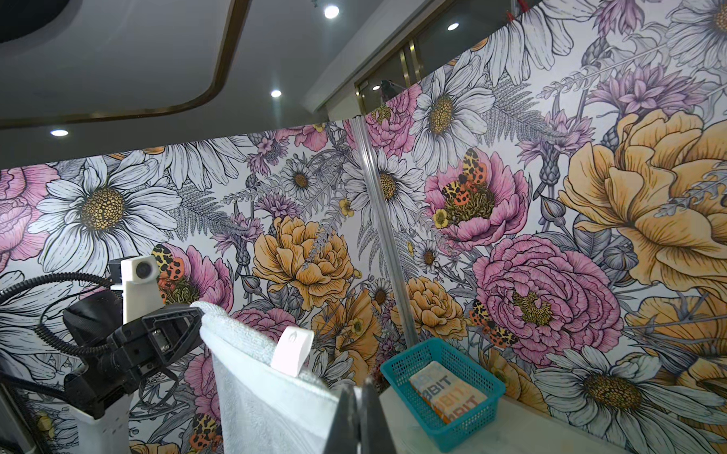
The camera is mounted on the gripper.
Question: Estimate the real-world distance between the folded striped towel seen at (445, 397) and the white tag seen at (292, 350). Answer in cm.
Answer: 84.3 cm

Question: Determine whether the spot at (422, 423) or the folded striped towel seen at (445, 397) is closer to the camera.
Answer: the spot at (422, 423)

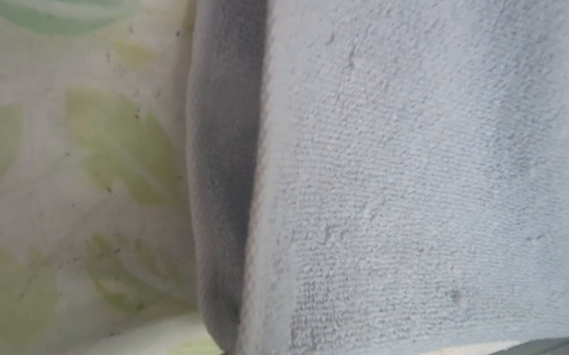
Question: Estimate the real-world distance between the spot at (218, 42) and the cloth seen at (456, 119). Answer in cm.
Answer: 7.6 cm

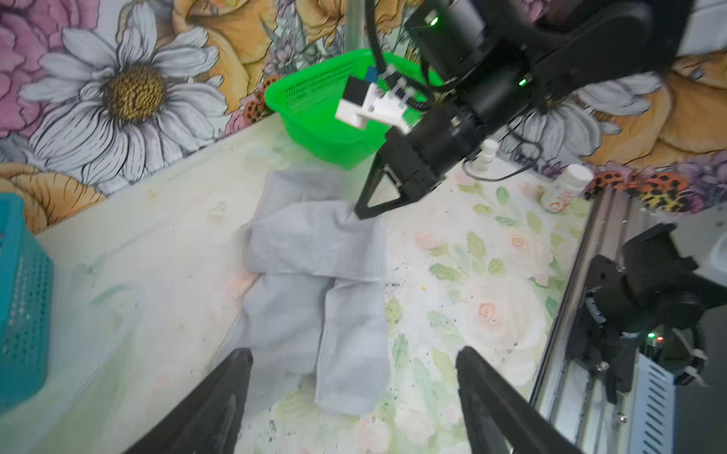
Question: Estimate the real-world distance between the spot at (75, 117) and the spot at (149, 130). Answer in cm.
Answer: 10.1 cm

